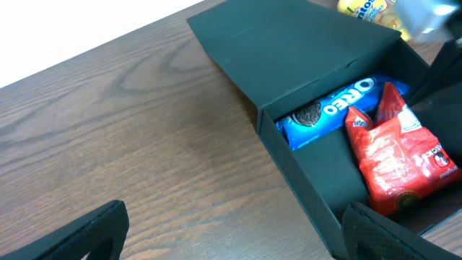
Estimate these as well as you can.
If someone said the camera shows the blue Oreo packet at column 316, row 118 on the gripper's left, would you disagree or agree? disagree
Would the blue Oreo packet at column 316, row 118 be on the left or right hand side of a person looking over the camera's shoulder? right
